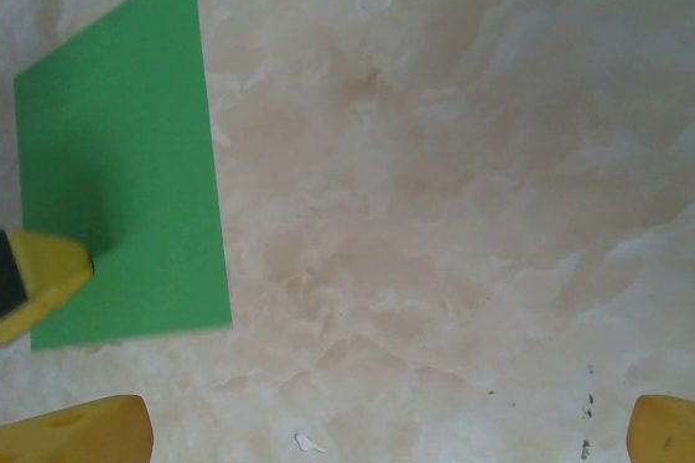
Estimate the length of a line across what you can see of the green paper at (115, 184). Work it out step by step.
Real span ≈ 19.2 cm
Opposite edges: (98, 21), (132, 337)
Span in the image = √((132 - 98)² + (337 - 21)²) = 318 px
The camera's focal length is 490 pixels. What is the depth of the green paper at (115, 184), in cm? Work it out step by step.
Depth = focal length × real span / span in the image = 490 × 19.2 / 318 = 29.6 cm
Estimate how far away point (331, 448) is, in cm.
20.2
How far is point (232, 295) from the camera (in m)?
0.232
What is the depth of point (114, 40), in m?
0.286
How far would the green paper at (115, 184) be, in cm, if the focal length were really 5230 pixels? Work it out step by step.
Depth = focal length × real span / span in the image = 5230 × 19.2 / 318 = 315.8 cm
